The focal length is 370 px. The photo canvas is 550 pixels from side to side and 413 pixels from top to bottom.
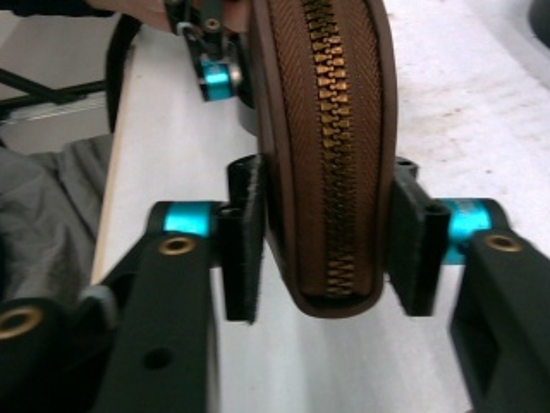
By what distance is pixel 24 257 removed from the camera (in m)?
0.311

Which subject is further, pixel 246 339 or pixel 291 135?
pixel 246 339

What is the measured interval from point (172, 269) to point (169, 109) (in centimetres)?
21.6

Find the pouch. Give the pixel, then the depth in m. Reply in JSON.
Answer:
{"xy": [323, 147], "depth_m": 0.088}

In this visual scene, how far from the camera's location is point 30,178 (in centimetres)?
33.5

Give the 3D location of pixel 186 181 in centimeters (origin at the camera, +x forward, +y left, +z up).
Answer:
(21.6, 5.0, 1.4)

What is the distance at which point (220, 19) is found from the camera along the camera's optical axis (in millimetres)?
167

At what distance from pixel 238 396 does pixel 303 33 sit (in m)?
0.126

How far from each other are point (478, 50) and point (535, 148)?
95 millimetres

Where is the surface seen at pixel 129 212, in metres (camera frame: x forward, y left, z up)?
(0.209, 0.080, -0.003)

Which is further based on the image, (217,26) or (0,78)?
(0,78)

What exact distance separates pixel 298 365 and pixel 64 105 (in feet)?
5.140

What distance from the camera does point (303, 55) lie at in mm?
83

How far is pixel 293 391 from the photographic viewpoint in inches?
5.43

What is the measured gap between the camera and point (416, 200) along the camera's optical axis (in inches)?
3.29

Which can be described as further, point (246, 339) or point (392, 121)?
point (246, 339)

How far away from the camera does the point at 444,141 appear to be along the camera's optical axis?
199mm

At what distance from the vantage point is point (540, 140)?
0.618 ft
